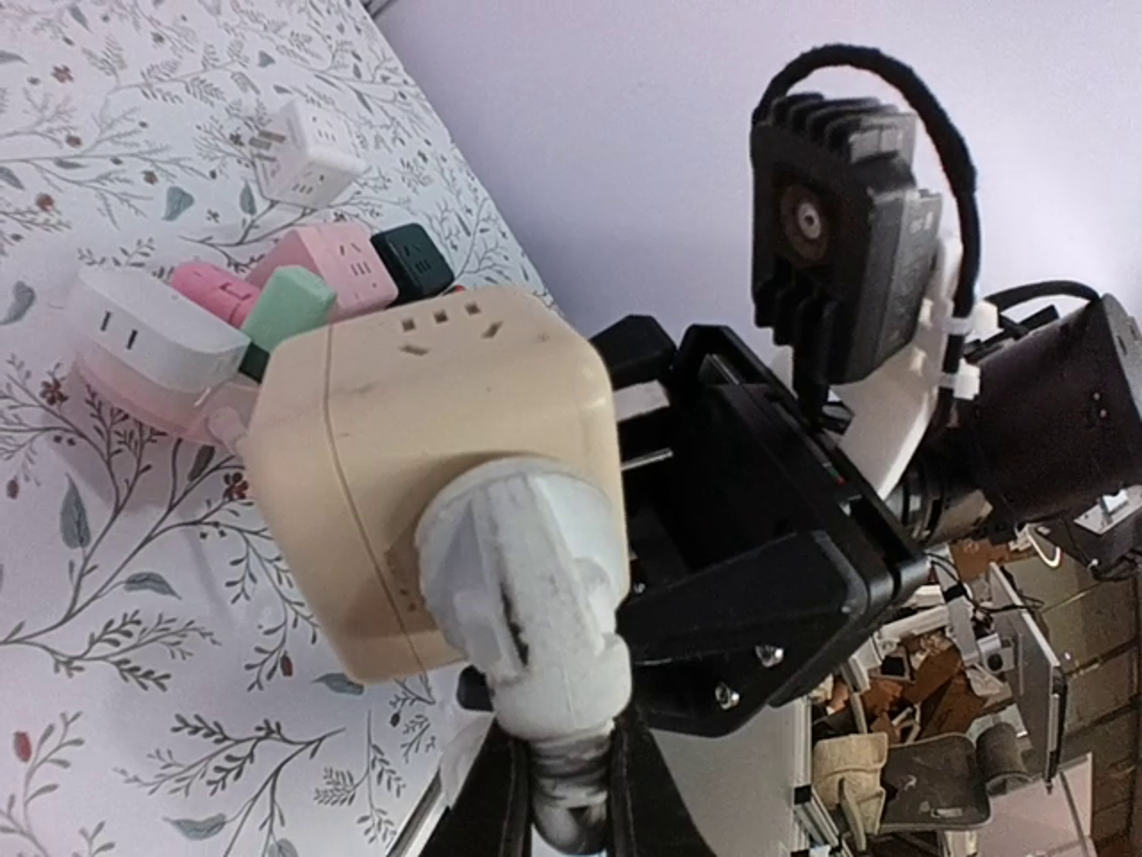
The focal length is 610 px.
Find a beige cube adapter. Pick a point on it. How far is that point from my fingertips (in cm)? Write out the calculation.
Where the fingertips would meet: pixel (567, 735), depth ≈ 9.3 cm
Beige cube adapter: pixel (382, 406), depth ≈ 8.5 cm
Forward = object depth - fingertip depth = 8.5 - 9.3 = -0.8 cm
Right of the fingertips ≈ -2.7 cm
Down from the fingertips ≈ -5.5 cm
Total distance = sqrt(forward^2 + right^2 + down^2) = sqrt((-0.8)^2 + (-2.7)^2 + (-5.5)^2) = 6.2 cm
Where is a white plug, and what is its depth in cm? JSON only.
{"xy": [307, 159], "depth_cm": 35.2}
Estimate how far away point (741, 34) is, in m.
0.606
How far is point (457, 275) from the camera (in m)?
0.557
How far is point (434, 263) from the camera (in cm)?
41.6
